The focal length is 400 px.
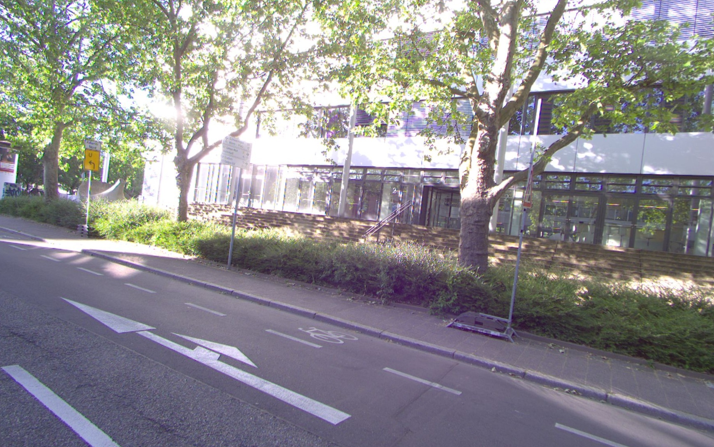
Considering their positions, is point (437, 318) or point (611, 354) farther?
point (437, 318)

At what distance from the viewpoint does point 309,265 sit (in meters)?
10.2

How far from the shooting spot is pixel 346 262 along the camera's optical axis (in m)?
9.73

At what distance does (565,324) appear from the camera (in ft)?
23.8

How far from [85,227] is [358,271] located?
1142 cm

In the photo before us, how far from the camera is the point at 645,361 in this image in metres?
6.50

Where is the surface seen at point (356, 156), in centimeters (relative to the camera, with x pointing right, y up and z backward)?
(-2, 397, -2485)

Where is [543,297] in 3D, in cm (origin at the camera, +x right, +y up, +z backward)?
(352, -135, -764)

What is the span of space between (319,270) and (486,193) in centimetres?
431

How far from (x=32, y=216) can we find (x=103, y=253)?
1003cm

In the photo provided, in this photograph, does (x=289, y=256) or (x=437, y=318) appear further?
(x=289, y=256)

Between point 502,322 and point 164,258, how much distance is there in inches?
380

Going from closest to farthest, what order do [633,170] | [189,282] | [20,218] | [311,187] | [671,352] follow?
[671,352] < [189,282] < [633,170] < [20,218] < [311,187]

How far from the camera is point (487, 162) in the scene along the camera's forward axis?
28.5 feet

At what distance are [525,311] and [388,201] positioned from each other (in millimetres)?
17282

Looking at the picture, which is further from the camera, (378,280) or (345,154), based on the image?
(345,154)

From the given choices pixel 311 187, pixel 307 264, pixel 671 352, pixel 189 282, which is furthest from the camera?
pixel 311 187

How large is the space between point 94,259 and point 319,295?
255 inches

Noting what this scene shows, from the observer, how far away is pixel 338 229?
742 inches

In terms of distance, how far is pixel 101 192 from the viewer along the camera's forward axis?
61.7 feet

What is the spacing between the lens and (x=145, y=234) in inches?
541

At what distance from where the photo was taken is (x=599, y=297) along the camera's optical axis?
782cm

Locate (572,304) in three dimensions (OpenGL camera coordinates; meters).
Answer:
(4.00, -1.45, -7.53)
